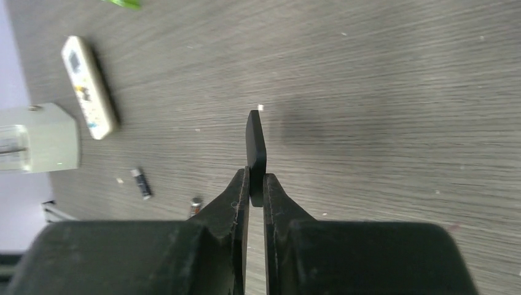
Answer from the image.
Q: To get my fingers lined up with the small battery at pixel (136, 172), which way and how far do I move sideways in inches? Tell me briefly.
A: It comes to 6.2 inches to the left.
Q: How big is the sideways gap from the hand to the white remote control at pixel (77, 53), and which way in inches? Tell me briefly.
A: About 9.2 inches to the left, I think.
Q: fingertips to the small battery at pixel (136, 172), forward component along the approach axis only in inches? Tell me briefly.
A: Around 4.3 inches to go.
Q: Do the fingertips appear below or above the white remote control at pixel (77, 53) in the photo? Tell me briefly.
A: In the photo, the fingertips are below the white remote control at pixel (77, 53).
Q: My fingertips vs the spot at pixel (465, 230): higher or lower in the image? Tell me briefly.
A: The fingertips are higher in the image.
